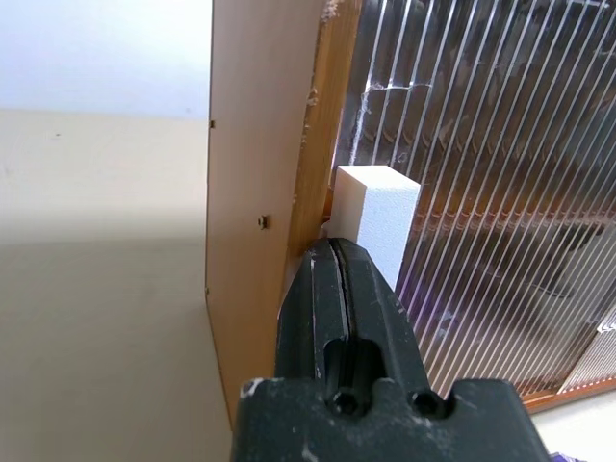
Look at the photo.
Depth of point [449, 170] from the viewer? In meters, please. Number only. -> 0.121
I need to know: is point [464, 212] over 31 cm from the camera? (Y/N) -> N
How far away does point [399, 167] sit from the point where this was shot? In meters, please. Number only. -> 0.115
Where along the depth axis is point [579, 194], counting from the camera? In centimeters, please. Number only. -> 14.6
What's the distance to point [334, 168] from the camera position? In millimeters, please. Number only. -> 105
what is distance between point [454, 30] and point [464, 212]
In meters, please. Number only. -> 0.059
